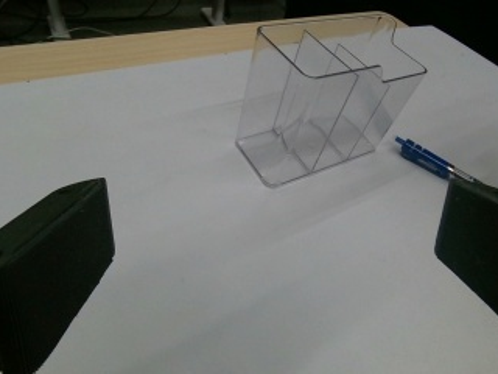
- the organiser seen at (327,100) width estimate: 14 cm.
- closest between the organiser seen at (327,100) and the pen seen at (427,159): The organiser.
